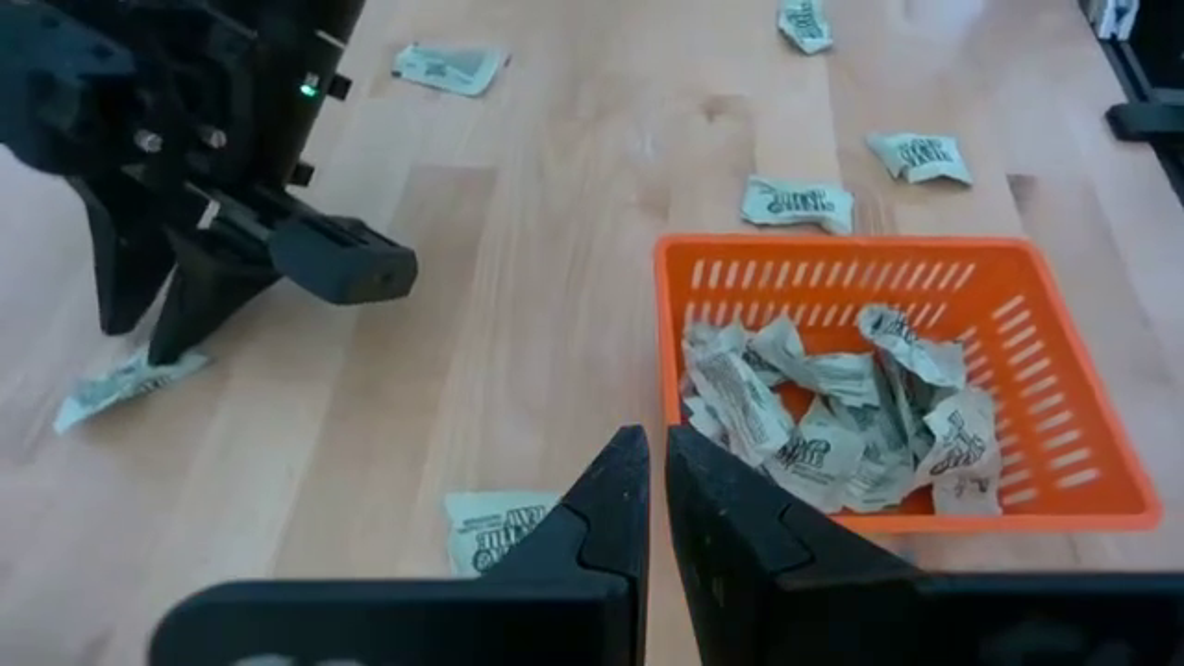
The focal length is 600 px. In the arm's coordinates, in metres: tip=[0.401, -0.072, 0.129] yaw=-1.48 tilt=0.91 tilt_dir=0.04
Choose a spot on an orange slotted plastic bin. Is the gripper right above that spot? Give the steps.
Orange slotted plastic bin: pixel (972, 287)
Spot straight below the gripper: (603, 580)
Error right in the picture ≈ 0.153 m
Error up in the picture ≈ 0.109 m
Picture right, in the arm's axes = (cos(yaw), sin(yaw)) = (cos(-1.48), sin(-1.48)) = (0.091, -0.996)
Picture up, in the arm's axes = (-sin(yaw), cos(yaw)) = (0.996, 0.091)
Move = error right × picture right + error up × picture up = 0.153 × (0.091, -0.996) + 0.109 × (0.996, 0.091) = (0.122, -0.142) m
New position = tip + move = (0.401, -0.072) + (0.122, -0.142) = (0.523, -0.214) m
Length of the move = √(0.122² + (-0.142)²) = 0.187 m
Lined up (within 0.02 m)? 0.187 ≥ 0.02, so no
